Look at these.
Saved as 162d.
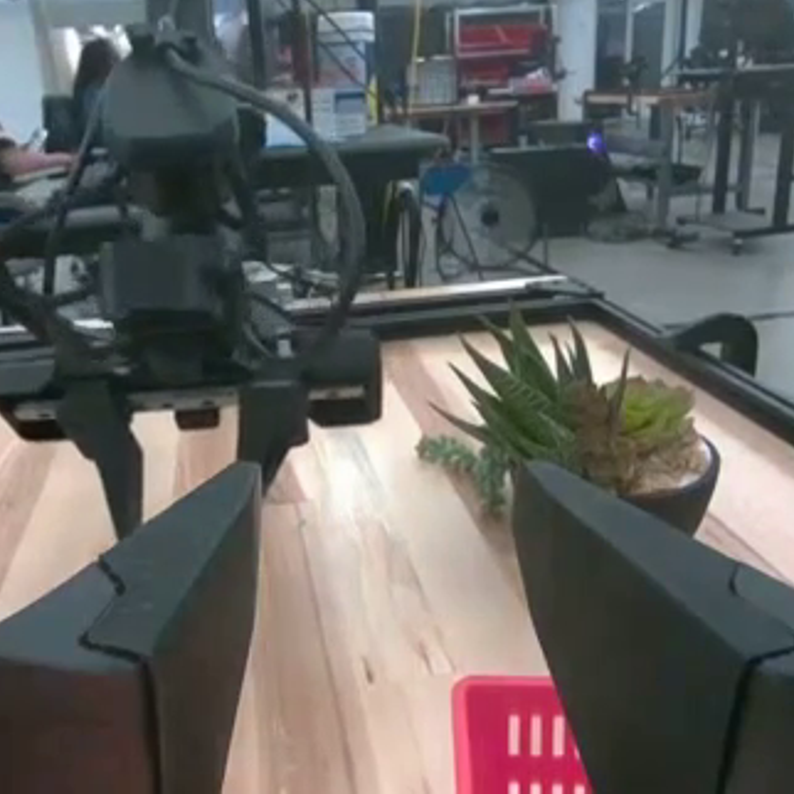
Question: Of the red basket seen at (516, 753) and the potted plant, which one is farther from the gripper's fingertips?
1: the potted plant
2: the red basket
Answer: 1: the potted plant

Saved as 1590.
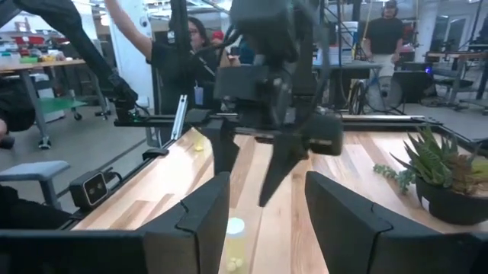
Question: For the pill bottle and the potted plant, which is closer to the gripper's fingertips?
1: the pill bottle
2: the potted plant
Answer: 1: the pill bottle

